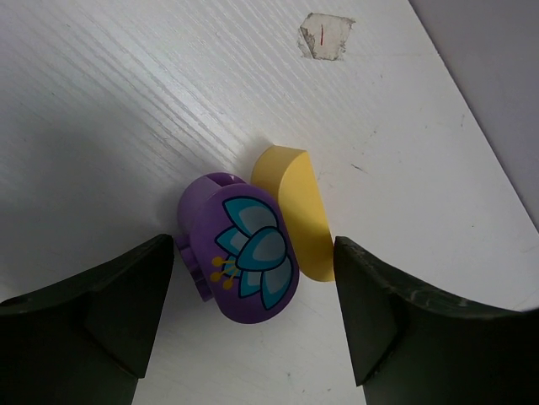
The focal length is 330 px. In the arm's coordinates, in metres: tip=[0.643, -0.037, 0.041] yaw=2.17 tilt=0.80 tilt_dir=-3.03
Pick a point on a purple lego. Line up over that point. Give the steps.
Purple lego: at (234, 246)
Where the gripper would land: (251, 243)
Error right in the image ≈ -0.017 m
Error up in the image ≈ 0.008 m
Image right, in the arm's axes = (cos(yaw), sin(yaw)) = (cos(2.17), sin(2.17)) = (-0.564, 0.826)
Image up, in the arm's axes = (-sin(yaw), cos(yaw)) = (-0.826, -0.564)
Move = error right × image right + error up × image up = -0.017 × (-0.564, 0.826) + 0.008 × (-0.826, -0.564) = (0.003, -0.019) m
New position = tip + move = (0.643, -0.037) + (0.003, -0.019) = (0.646, -0.056) m
Length of the move = √(0.003² + (-0.019)²) = 0.019 m
Lined up to begin with (within 0.02 m)? 0.019 < 0.02, so yes
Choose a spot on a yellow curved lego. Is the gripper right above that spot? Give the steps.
Yellow curved lego: at (283, 172)
Where the gripper would land: (251, 243)
Error right in the image ≈ 0.008 m
Error up in the image ≈ 0.032 m
Image right, in the arm's axes = (cos(yaw), sin(yaw)) = (cos(2.17), sin(2.17)) = (-0.564, 0.826)
Image up, in the arm's axes = (-sin(yaw), cos(yaw)) = (-0.826, -0.564)
Move = error right × image right + error up × image up = 0.008 × (-0.564, 0.826) + 0.032 × (-0.826, -0.564) = (-0.031, -0.011) m
New position = tip + move = (0.643, -0.037) + (-0.031, -0.011) = (0.612, -0.048) m
Length of the move = √((-0.031)² + (-0.011)²) = 0.033 m
Lined up (within 0.02 m)? 0.033 ≥ 0.02, so no
